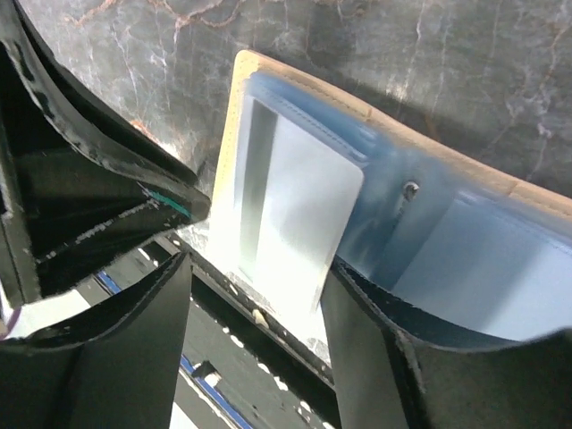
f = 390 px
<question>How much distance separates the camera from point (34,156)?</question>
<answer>10.5 cm.</answer>
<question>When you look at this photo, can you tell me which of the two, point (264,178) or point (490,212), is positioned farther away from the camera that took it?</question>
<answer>Point (264,178).</answer>
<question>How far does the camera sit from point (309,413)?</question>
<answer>19.9 cm.</answer>
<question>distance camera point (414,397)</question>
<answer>6.7 cm.</answer>
